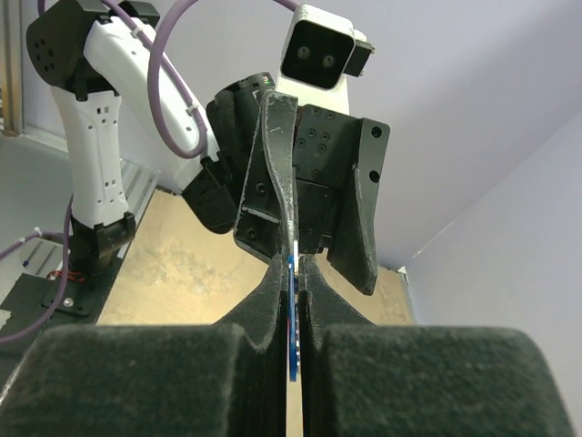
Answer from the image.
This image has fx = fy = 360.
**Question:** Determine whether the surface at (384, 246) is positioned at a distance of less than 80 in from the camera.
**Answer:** Yes

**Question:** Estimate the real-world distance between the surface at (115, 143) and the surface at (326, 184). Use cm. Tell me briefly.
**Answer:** Going straight from the surface at (115, 143) to the surface at (326, 184) covers 36 cm.

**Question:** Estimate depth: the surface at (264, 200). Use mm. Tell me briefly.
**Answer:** The surface at (264, 200) lies at roughly 230 mm from the camera.

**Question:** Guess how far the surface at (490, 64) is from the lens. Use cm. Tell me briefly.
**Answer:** The camera is separated from the surface at (490, 64) by 68 cm.

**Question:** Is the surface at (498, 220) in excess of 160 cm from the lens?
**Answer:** No

